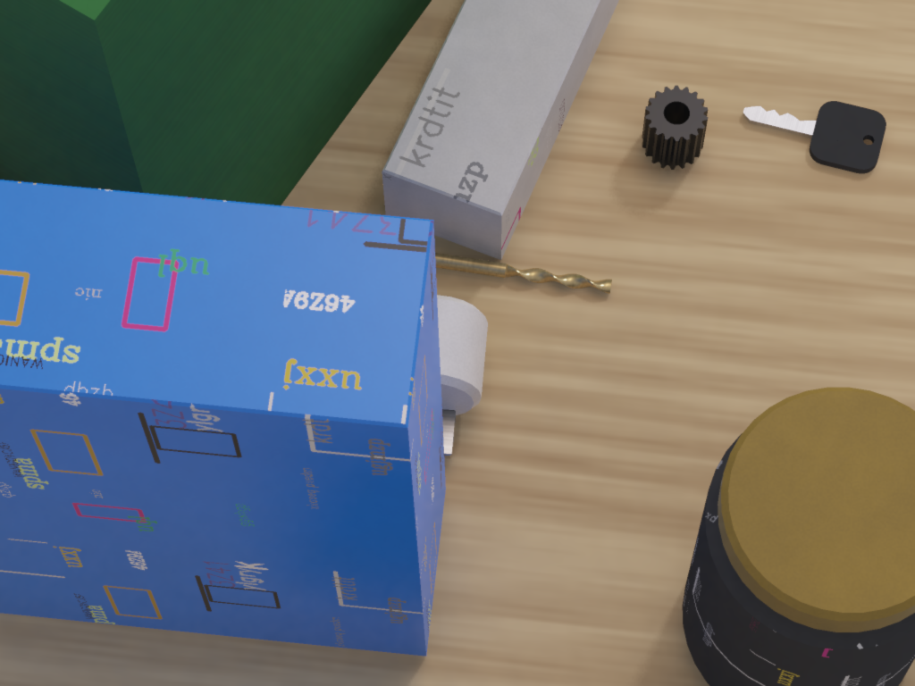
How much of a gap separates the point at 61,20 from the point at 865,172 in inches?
13.08

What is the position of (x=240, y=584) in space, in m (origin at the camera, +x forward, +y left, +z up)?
(0.789, 0.067, -0.075)

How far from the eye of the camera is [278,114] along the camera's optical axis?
2.806 feet

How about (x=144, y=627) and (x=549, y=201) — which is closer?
(x=144, y=627)

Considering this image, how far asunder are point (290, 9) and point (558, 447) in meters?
0.178

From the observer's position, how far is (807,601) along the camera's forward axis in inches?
28.40

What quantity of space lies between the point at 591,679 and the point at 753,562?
12.9cm

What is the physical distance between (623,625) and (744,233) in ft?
0.499

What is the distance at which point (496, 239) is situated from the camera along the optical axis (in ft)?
2.898

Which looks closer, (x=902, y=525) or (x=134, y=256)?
(x=134, y=256)

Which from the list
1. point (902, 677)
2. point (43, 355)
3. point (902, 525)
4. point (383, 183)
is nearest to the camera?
point (43, 355)

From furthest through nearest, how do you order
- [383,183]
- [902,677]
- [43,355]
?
[383,183]
[902,677]
[43,355]

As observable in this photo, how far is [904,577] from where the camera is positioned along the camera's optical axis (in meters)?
0.724

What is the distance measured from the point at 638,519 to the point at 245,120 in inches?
7.45

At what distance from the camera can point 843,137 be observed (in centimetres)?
91.2

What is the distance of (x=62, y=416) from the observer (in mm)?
665

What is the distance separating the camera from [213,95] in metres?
0.792

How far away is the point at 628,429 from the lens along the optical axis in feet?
2.864

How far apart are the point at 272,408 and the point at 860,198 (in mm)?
329

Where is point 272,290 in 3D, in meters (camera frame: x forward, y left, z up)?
(0.660, 0.048, 0.014)

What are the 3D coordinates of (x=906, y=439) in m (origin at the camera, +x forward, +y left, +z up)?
(0.740, -0.131, -0.028)

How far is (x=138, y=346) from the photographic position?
65.4 centimetres
